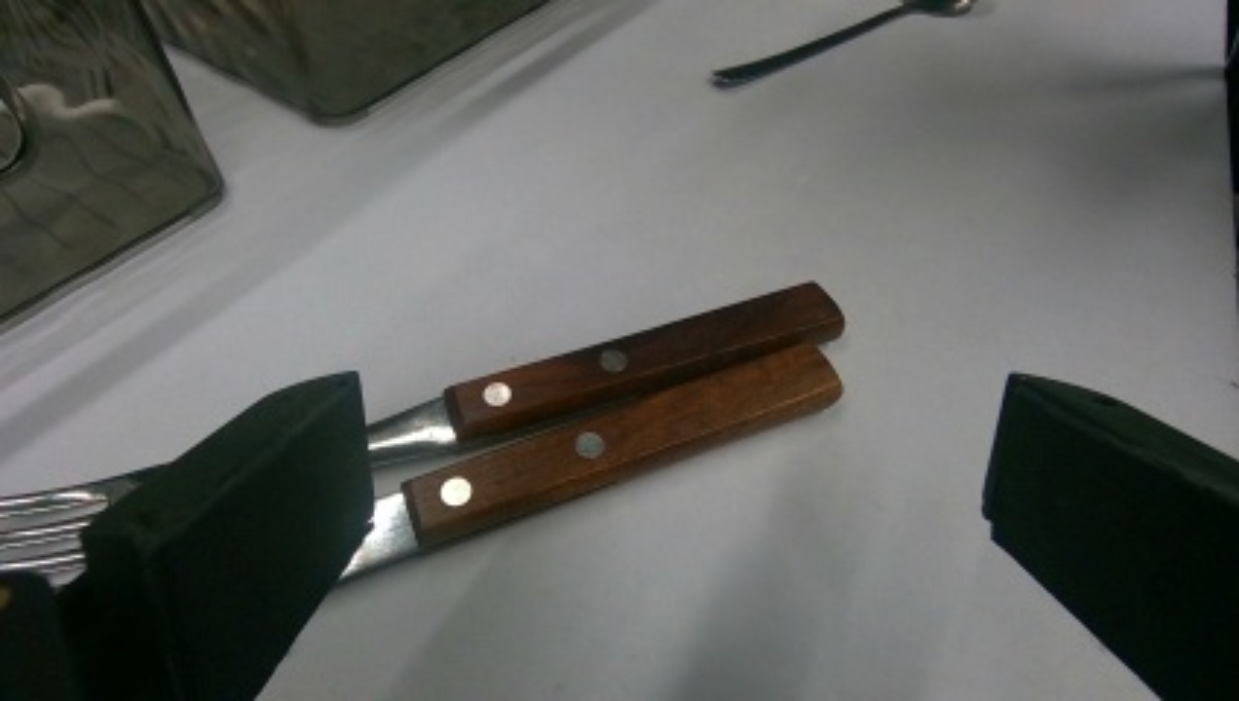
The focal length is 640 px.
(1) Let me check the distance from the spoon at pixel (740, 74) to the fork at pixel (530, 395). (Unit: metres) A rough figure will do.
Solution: about 0.17 m
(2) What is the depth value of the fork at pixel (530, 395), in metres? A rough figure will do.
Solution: about 0.14 m
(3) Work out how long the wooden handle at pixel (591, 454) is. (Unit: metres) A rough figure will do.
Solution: about 0.10 m
